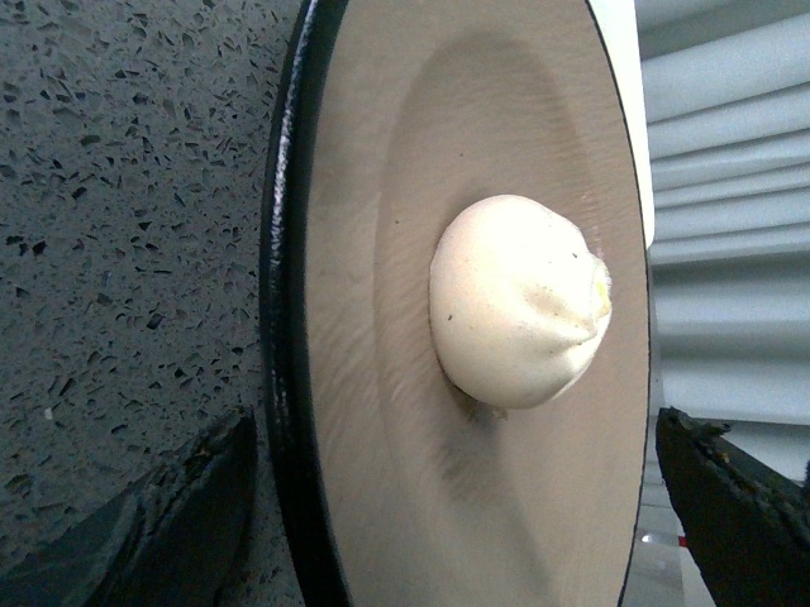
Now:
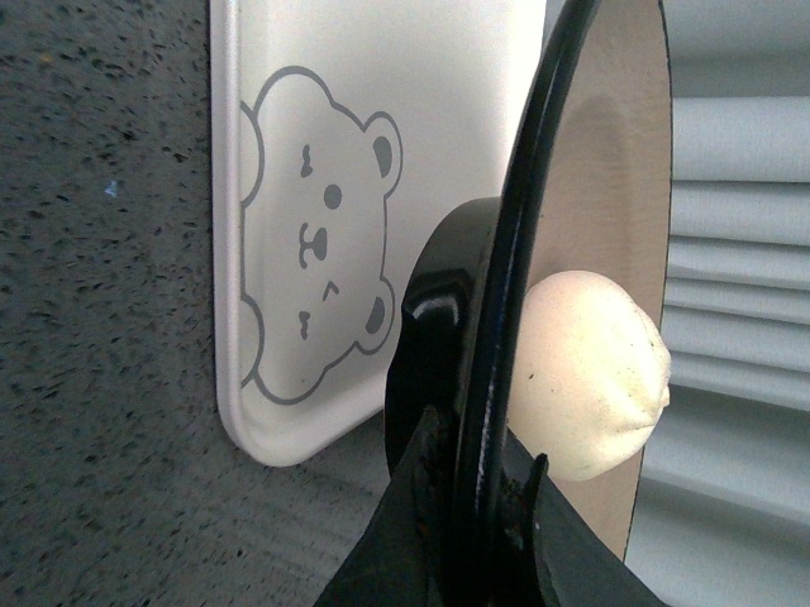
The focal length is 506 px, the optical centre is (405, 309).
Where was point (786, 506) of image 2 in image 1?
out of view
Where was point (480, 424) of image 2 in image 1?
on the gripper
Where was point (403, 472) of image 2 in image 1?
on the gripper
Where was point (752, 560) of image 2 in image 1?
out of view
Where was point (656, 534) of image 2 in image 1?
out of view
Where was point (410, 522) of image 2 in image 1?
on the gripper
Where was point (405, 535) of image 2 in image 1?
on the gripper
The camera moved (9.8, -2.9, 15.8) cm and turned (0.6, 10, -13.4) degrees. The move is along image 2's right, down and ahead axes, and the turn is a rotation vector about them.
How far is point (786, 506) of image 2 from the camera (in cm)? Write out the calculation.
In image 1: out of view, so can't triangulate
Depth by eye ~ 34.6 cm
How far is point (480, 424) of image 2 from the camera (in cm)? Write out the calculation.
In image 1: it moves with the camera, so can't triangulate
Depth by eye ~ 6.6 cm
